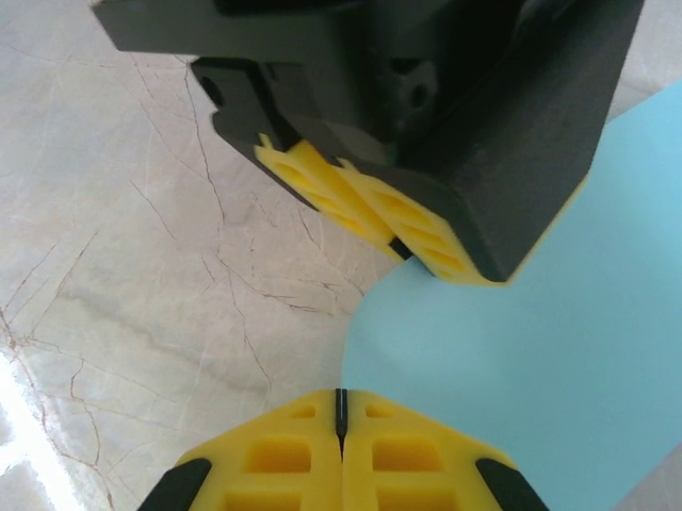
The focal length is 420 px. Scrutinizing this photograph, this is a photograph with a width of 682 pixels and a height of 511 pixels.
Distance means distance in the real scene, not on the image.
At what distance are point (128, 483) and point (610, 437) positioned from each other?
0.14 meters

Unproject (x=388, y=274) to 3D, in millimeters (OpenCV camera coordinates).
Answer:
(16, 5, 132)

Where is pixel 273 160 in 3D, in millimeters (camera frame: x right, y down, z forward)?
(-13, -20, 87)

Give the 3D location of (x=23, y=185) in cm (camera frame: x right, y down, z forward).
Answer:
(-9.5, -2.2, 12.7)

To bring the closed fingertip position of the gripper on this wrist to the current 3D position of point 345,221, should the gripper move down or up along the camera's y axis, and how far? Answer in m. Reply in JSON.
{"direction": "up", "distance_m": 0.044}

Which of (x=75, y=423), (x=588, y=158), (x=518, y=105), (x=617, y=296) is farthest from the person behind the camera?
(x=617, y=296)

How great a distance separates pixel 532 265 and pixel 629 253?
0.123 feet

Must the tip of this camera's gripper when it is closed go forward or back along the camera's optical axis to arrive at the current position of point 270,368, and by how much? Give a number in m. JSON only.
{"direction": "forward", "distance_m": 0.030}

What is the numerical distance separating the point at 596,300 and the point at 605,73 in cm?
9.2

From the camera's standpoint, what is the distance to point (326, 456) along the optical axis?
6.3 centimetres

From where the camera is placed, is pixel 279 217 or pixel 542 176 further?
pixel 279 217

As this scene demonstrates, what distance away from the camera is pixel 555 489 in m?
0.12

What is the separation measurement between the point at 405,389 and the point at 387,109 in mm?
96

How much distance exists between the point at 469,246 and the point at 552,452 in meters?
0.09

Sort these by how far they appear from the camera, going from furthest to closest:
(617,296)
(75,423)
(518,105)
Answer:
(617,296) → (75,423) → (518,105)

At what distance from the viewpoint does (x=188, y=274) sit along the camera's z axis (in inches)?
4.98

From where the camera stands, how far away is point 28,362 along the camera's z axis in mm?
114

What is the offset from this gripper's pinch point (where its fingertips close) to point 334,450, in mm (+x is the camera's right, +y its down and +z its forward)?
(-2, -5, -28)

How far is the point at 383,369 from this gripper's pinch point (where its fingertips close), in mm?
33

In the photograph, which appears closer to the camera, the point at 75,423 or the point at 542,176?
the point at 542,176

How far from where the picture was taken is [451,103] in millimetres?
53

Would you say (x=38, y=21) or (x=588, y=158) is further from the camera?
(x=38, y=21)

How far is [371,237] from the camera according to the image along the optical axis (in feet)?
0.36

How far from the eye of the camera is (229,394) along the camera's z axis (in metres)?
0.12

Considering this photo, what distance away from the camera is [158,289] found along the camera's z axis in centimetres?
12.4

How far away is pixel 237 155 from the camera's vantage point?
0.455 ft
